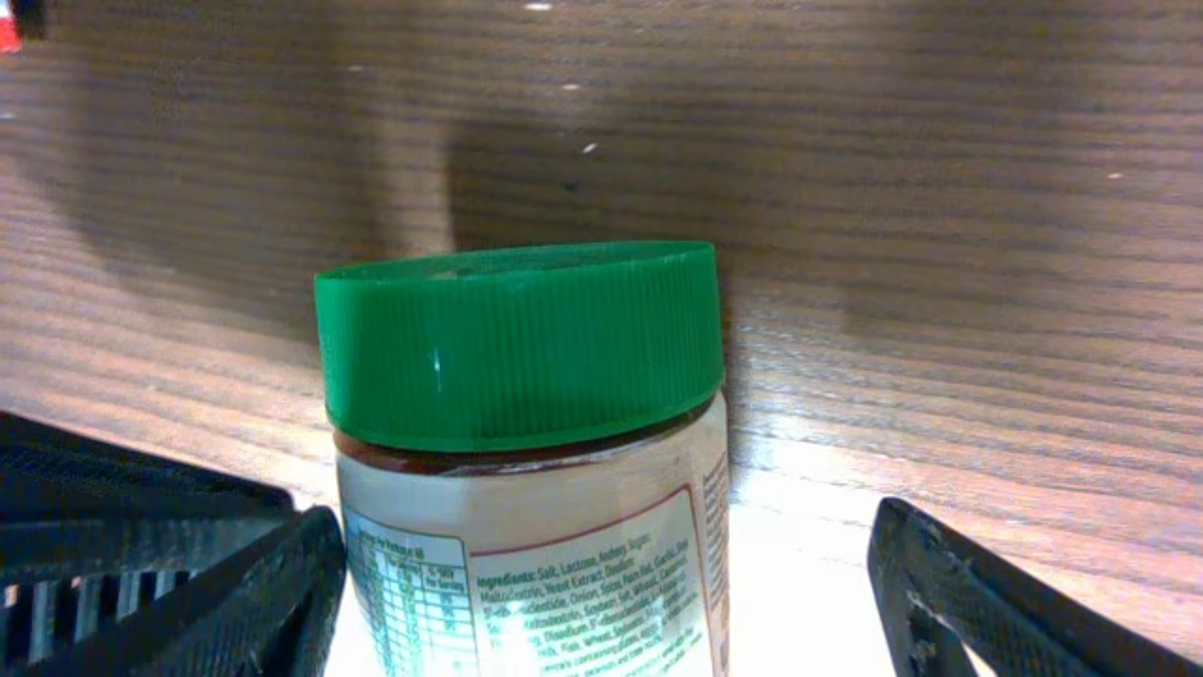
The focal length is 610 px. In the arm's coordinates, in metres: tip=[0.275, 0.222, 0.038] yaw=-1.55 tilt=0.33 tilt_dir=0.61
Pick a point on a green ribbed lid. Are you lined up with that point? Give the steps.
Green ribbed lid: pixel (540, 346)
Where the gripper would land: (594, 559)
Gap right in the image ≈ -0.004 m
Gap up in the image ≈ 0.036 m
Image right, in the arm's axes = (cos(yaw), sin(yaw)) = (cos(-1.55), sin(-1.55)) = (0.021, -1.000)
Image up, in the arm's axes = (-sin(yaw), cos(yaw)) = (1.000, 0.021)
Move = gap right × image right + gap up × image up = -0.004 × (0.021, -1.000) + 0.036 × (1.000, 0.021) = (0.036, 0.005) m
Goal = tip + move = (0.275, 0.222) + (0.036, 0.005) = (0.311, 0.227) m
Length of the move = √(0.036² + 0.005²) = 0.036 m
Lined up (within 0.02 m)? 0.036 ≥ 0.02, so no
